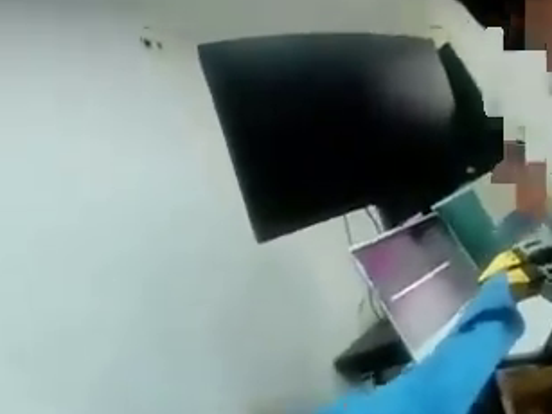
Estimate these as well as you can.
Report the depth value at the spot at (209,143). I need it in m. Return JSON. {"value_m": 1.520}
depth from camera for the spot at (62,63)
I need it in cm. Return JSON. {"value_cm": 114.4}
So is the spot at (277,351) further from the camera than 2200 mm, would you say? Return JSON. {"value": false}
